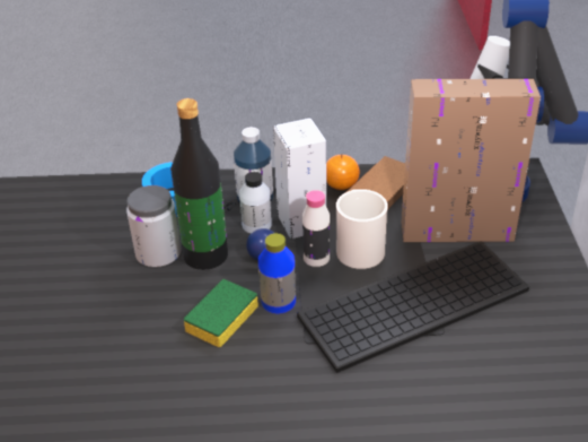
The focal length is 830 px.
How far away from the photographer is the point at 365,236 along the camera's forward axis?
134.4 cm

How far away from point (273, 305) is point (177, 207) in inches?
8.71

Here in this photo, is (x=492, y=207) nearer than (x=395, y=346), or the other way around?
(x=395, y=346)

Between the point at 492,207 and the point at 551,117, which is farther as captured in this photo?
the point at 551,117

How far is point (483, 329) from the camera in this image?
4.186ft

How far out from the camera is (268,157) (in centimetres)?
147.6

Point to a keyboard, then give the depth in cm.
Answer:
[410, 305], 129.7 cm

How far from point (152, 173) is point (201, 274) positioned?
0.251 meters

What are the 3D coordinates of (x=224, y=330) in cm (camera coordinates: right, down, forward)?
(-10.5, 16.5, 125.5)

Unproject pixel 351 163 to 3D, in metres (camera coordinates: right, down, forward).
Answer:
(0.107, -0.107, 1.526)

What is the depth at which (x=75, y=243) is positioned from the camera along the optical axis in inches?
57.63

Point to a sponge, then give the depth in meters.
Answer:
(220, 312), 1.282 meters

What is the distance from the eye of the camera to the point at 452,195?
4.490 ft

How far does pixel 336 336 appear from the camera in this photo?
4.109ft

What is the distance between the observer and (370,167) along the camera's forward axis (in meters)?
1.611

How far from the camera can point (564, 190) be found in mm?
2838

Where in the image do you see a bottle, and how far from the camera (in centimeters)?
[255,204], 142.7 centimeters

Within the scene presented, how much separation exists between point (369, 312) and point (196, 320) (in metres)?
0.266

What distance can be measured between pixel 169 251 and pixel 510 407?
603 mm

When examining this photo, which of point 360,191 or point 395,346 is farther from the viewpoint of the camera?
point 360,191
